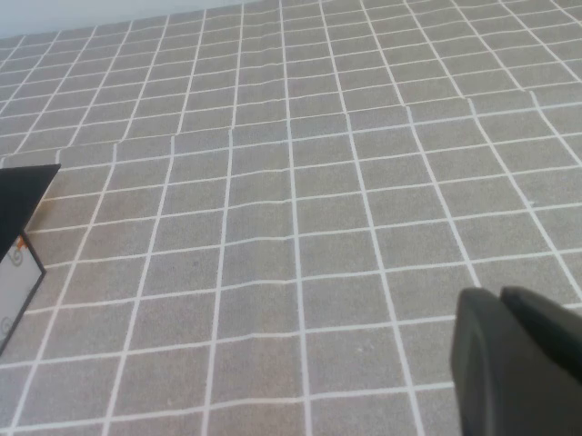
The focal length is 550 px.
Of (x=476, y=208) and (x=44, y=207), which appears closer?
(x=476, y=208)

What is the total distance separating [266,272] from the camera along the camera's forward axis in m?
0.334

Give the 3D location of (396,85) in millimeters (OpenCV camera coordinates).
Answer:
(104, -128, 506)

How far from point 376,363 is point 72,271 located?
204 millimetres

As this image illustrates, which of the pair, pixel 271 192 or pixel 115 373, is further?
pixel 271 192

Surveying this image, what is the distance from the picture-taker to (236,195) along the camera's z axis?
401mm

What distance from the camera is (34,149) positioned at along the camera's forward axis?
1.601 feet

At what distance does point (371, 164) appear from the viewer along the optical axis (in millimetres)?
412

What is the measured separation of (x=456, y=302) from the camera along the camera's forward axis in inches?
11.82

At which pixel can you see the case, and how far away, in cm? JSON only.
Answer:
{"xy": [18, 241], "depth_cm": 33.6}

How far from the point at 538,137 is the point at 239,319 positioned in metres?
0.270

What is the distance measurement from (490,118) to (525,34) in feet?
0.583

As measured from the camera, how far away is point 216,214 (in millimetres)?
385

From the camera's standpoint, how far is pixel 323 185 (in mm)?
398

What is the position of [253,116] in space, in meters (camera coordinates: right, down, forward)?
(-0.027, -0.097, 0.492)

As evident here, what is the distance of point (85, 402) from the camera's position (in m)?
0.276

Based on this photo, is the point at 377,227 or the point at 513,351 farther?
the point at 377,227

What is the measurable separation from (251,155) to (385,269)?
0.166m
